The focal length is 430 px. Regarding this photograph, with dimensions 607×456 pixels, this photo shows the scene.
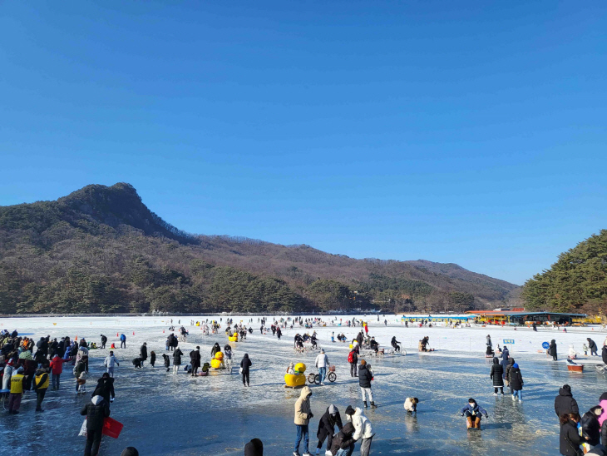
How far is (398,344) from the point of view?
27.3 metres

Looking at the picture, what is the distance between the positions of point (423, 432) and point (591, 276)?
6333 centimetres

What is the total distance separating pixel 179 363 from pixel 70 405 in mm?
6333

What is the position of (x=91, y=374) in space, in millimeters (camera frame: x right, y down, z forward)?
(-9453, 6493, 18984)

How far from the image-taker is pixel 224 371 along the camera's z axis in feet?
65.5

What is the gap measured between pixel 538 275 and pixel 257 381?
77.3m

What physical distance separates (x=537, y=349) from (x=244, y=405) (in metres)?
24.0

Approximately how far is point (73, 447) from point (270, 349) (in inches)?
814

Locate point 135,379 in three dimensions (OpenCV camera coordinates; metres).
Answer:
(-6.99, 6.30, 17.80)

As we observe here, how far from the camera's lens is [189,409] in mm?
12188

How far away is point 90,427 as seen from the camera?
8.00m

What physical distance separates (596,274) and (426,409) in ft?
201

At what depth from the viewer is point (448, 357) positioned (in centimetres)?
2494

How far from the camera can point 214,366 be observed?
2027 centimetres

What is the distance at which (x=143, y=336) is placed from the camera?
42.0 metres

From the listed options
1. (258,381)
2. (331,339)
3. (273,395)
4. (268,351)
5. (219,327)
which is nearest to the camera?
(273,395)

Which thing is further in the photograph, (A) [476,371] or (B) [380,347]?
(B) [380,347]

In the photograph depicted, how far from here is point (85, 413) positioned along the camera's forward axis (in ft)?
26.4

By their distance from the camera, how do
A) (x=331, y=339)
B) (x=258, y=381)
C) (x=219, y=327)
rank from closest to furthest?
(x=258, y=381) → (x=331, y=339) → (x=219, y=327)

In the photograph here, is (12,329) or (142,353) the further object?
(12,329)

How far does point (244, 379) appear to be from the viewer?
51.8ft

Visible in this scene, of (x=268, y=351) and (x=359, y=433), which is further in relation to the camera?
(x=268, y=351)

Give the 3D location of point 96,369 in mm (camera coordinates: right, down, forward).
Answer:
(-9839, 6724, 20234)
